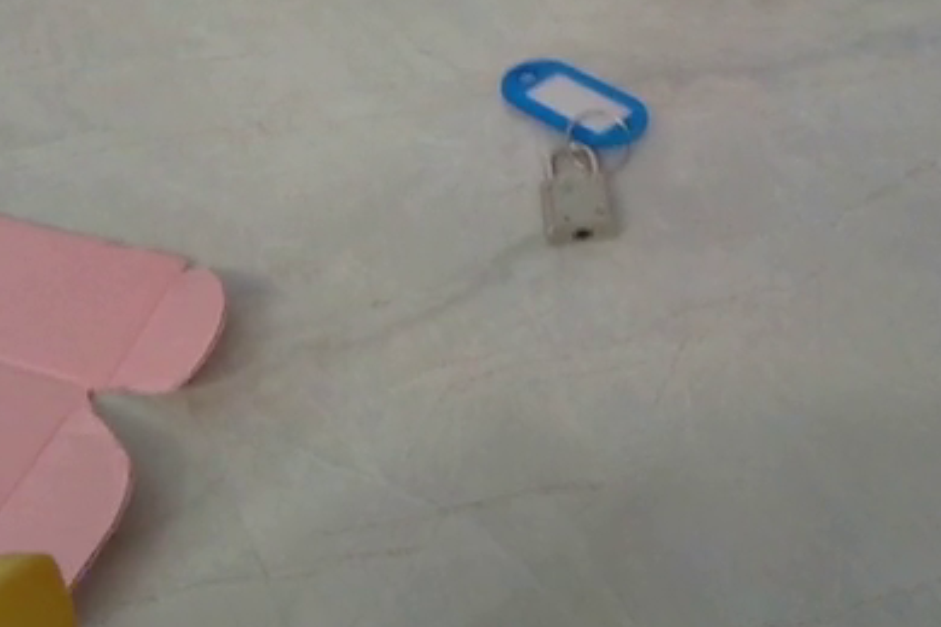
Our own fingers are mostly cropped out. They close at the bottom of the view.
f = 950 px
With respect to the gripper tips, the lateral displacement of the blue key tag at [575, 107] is 0.012 metres to the right.
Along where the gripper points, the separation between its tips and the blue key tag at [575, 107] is 0.191 metres.
